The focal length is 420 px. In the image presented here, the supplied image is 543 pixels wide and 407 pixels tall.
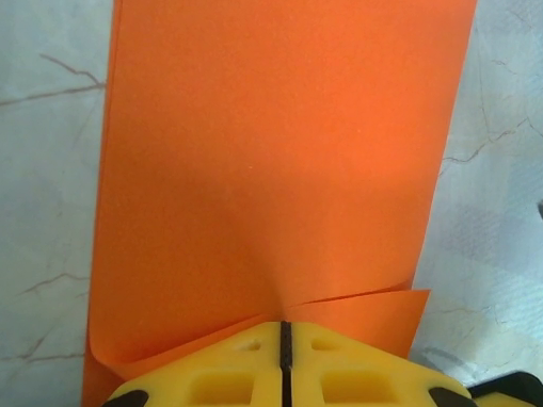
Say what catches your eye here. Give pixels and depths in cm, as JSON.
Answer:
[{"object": "paper", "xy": [288, 121], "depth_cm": 8.1}]

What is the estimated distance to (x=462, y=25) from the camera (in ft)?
0.378

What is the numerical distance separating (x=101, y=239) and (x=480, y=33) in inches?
4.84

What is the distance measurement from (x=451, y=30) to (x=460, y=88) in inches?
0.76

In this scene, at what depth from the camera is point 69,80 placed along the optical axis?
0.180 ft

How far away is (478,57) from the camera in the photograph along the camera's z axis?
12.7cm

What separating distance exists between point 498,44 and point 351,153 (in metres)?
0.080

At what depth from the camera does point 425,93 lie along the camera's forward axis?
11.0 cm

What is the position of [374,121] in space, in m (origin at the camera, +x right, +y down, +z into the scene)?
(0.025, -0.020, 0.099)

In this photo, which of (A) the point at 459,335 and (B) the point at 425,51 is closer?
(B) the point at 425,51

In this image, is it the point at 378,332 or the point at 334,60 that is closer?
the point at 334,60

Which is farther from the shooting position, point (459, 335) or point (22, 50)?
point (459, 335)

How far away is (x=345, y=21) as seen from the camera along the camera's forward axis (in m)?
0.085

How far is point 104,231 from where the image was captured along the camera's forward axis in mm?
63

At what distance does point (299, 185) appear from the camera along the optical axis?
8.7cm

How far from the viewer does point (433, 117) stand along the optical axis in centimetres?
11.6

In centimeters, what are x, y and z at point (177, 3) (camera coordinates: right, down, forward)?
(-1.4, -3.0, 6.1)

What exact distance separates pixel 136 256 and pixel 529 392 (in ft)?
0.410
